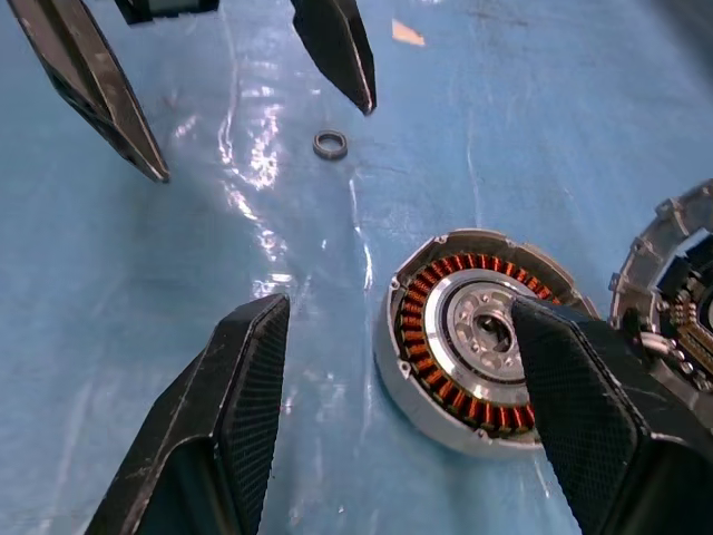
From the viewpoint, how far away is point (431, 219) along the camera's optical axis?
9.58 inches

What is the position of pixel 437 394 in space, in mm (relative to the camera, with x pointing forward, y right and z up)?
(160, 31, -44)

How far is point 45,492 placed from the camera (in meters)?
0.143

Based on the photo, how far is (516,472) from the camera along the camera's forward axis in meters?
0.178

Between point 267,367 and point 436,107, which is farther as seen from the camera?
point 436,107

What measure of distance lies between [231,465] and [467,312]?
0.436 feet

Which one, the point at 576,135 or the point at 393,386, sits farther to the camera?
the point at 576,135

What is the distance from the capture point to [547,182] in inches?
11.11

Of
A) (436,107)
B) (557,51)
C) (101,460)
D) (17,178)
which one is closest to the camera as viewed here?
(101,460)

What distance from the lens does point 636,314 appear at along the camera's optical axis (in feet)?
0.532

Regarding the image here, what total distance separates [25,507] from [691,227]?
240mm

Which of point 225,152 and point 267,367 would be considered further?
point 225,152

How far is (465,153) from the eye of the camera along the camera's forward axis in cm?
28.1

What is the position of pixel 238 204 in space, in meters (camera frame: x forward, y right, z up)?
(0.221, -0.056, 0.034)

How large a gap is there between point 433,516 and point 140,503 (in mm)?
137

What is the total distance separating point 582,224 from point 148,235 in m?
0.243

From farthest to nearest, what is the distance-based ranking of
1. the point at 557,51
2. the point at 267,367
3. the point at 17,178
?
the point at 557,51
the point at 17,178
the point at 267,367

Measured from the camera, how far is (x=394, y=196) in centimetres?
24.7

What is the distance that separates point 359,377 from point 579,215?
7.15 inches

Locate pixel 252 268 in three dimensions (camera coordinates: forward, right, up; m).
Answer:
(0.202, -0.045, 0.002)

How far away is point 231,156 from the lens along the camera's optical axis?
0.237 meters

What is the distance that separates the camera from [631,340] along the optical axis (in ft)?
0.527

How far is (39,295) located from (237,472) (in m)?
0.157
